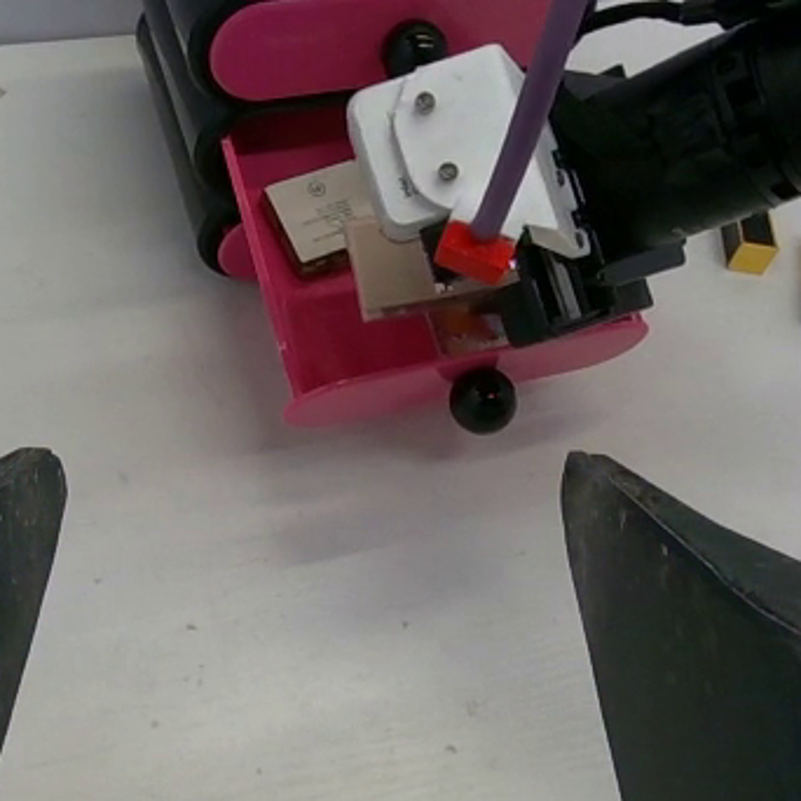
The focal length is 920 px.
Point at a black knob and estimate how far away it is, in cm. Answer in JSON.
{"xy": [485, 401], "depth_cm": 40.3}
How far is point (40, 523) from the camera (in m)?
0.142
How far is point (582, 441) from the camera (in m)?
0.479
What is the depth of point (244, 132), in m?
0.442
